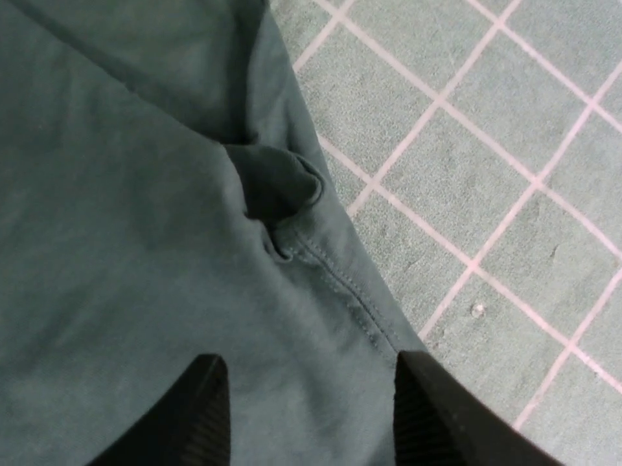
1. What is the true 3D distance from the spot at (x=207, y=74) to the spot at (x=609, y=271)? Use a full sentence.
Measured point to point, the spot at (x=207, y=74) and the spot at (x=609, y=271) are 16.5 cm apart.
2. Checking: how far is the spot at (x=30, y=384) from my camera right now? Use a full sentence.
Seen from the camera, the spot at (x=30, y=384) lies at a depth of 18.4 cm.
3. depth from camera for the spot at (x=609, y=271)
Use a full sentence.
From the viewpoint of this photo, the spot at (x=609, y=271) is 22.7 cm away.
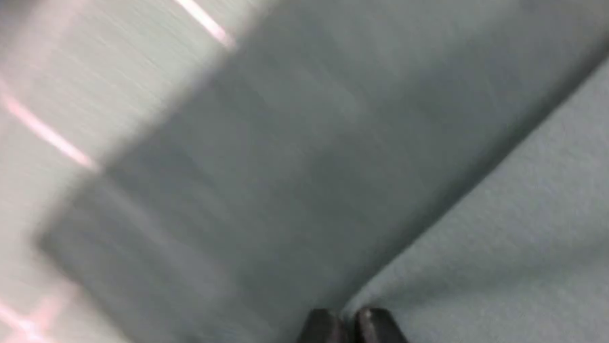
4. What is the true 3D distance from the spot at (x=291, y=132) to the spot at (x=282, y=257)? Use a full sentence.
Measured point to point, the spot at (x=291, y=132) and the spot at (x=282, y=257) are 3.1 cm apart.
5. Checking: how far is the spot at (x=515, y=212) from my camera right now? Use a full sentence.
Seen from the camera, the spot at (x=515, y=212) lies at a depth of 13.2 cm.
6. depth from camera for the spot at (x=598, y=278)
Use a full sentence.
From the viewpoint of this photo, the spot at (x=598, y=278) is 13.2 cm away.
